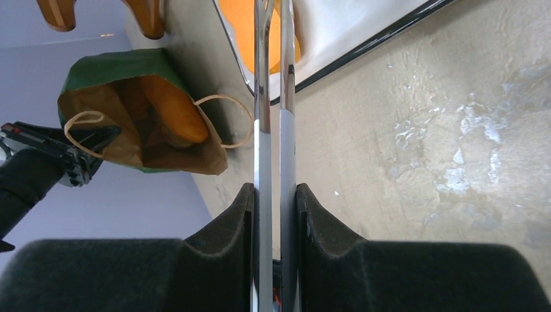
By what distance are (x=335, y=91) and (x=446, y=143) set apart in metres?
0.099

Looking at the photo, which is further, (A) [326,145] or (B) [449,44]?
(A) [326,145]

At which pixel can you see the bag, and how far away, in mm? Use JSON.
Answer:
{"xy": [97, 71], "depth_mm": 382}

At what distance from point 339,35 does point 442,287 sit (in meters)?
0.214

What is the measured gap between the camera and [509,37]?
13.6 cm

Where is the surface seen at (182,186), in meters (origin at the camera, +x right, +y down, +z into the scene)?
(-0.289, 0.080, 0.827)

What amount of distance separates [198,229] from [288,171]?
759mm

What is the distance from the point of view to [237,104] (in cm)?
40.2

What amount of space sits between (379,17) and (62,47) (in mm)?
920

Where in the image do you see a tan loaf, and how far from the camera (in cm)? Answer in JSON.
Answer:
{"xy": [175, 110], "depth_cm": 48.2}

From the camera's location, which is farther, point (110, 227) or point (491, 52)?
point (110, 227)

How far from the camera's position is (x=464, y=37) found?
151mm

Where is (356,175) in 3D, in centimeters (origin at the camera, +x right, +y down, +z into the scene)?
(7.0, 1.5, 26.1)

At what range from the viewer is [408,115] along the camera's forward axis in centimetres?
19.6

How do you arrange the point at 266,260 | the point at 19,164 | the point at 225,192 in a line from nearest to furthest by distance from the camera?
the point at 266,260
the point at 19,164
the point at 225,192

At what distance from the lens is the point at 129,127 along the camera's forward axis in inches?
19.32

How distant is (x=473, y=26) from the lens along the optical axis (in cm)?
14.6

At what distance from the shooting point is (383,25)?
0.184 m

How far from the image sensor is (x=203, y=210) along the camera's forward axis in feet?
2.752
